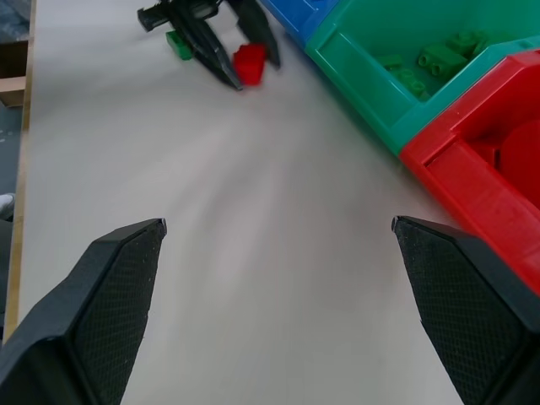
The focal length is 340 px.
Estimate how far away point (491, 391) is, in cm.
6.1
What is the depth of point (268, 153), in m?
0.23
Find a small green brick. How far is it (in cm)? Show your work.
Position in the image: (178, 44)
Edges: (166, 32), (190, 58)
Size in the image = √((190 − 166)² + (58 − 32)²) = 35 px
Real size ≈ 3.0 cm
Distance = focal length × real size ÷ size in the image = 340 × 3.0 ÷ 35 = 29.1 cm
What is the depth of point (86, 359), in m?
0.06
